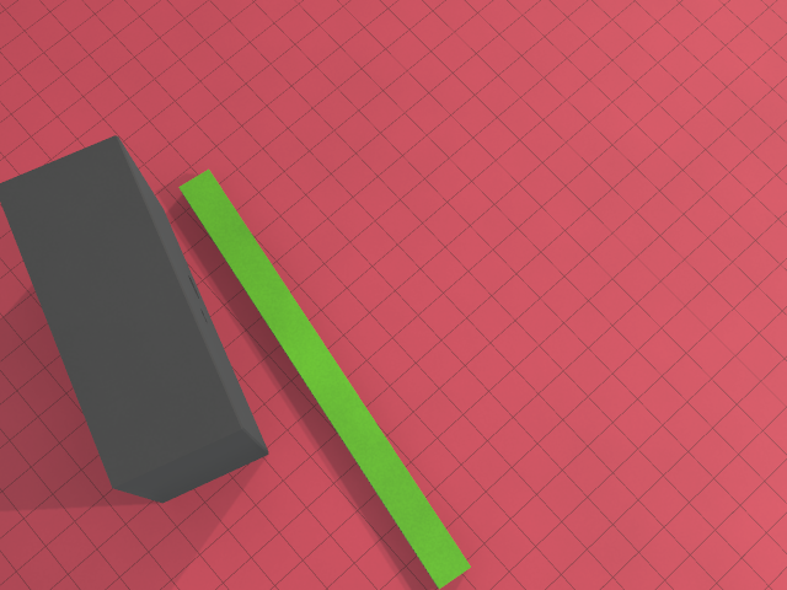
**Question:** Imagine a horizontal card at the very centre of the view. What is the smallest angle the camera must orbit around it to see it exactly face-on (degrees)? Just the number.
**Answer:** 15

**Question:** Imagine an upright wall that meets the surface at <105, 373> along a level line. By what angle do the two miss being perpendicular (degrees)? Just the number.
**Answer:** 0

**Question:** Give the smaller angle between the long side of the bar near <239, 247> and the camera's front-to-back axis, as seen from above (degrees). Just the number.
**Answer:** 34

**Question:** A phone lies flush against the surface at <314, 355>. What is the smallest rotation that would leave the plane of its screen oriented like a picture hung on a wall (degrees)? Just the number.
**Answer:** 90

